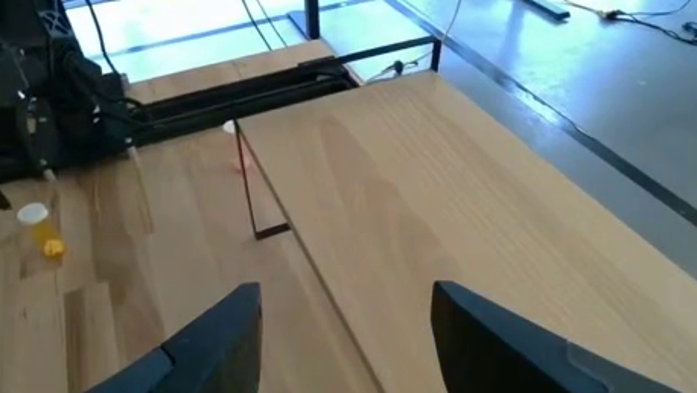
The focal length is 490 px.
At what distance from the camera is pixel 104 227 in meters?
0.530

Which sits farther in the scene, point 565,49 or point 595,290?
point 565,49

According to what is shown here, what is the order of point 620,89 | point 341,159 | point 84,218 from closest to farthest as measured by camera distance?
point 341,159 < point 84,218 < point 620,89

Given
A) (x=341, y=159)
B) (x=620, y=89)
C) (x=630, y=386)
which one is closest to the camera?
(x=630, y=386)

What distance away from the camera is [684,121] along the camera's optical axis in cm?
215.1

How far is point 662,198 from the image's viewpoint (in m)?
1.798

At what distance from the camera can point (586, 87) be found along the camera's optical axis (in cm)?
234.8

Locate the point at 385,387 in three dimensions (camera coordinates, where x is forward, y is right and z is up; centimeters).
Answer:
(24.6, 1.8, -9.6)

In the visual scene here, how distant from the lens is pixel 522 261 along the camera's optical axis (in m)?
0.307

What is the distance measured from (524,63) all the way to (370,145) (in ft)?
7.729

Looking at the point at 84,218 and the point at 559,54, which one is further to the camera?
the point at 559,54

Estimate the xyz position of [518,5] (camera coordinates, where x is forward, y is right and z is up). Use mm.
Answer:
(3021, 990, 1122)

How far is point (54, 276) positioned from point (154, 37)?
8.600 ft

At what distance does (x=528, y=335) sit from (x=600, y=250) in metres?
0.267

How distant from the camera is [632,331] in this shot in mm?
271

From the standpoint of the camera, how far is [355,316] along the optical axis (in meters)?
0.277

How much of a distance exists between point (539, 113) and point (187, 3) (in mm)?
2228

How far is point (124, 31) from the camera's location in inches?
111.63

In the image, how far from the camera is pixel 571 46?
103.67 inches

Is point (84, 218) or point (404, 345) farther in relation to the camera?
point (84, 218)

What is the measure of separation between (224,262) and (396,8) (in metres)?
2.806

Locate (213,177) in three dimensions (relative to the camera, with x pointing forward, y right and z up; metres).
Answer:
(0.596, -0.166, 0.023)

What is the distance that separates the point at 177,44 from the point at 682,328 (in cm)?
283.1
